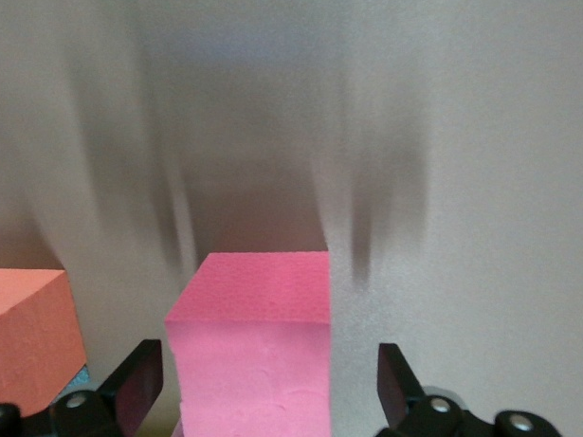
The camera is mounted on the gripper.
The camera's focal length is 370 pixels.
**Question:** How much distance lies between point 430,264 and point 414,30, point to point, in cm?
**Answer:** I'd say 10.4 cm.

**Question:** In the actual world, point 117,381 is how far from point 93,154, in cm?
**Answer:** Looks like 10.9 cm.

**Question:** Which lies at the greater depth: point 93,154 or point 547,59?
**Answer:** Point 93,154 sits farther back.

